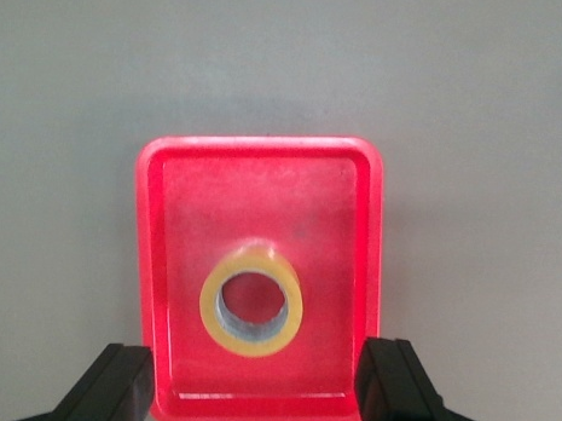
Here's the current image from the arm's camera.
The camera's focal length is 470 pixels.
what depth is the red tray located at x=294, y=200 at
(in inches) 21 in
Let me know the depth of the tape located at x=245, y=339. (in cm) 51 cm
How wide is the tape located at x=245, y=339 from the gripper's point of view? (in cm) 11 cm
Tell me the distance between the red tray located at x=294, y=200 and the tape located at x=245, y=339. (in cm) 16 cm
